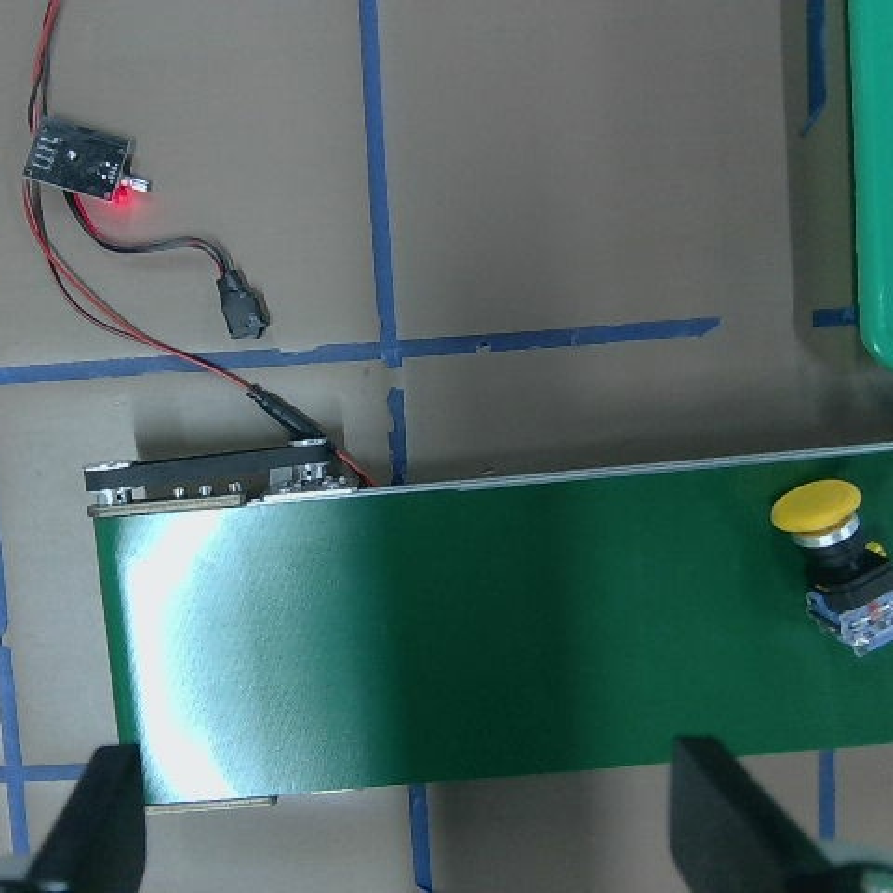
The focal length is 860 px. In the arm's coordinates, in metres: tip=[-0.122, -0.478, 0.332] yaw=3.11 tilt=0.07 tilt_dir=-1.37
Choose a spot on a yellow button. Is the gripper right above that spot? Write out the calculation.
Yellow button: pixel (817, 506)
Going straight down, the gripper lands at: (371, 542)
Gap right in the image ≈ 0.212 m
Gap up in the image ≈ 0.015 m
Image right, in the arm's axes = (cos(yaw), sin(yaw)) = (cos(3.11), sin(3.11)) = (-1.000, 0.032)
Image up, in the arm's axes = (-sin(yaw), cos(yaw)) = (-0.032, -1.000)
Move = gap right × image right + gap up × image up = 0.212 × (-1.000, 0.032) + 0.015 × (-0.032, -1.000) = (-0.212, -0.008) m
Goal = tip + move = (-0.122, -0.478) + (-0.212, -0.008) = (-0.334, -0.486) m
Distance to move = √((-0.212)² + (-0.008)²) = 0.212 m
Lined up (within 0.02 m)? 0.212 ≥ 0.02, so no
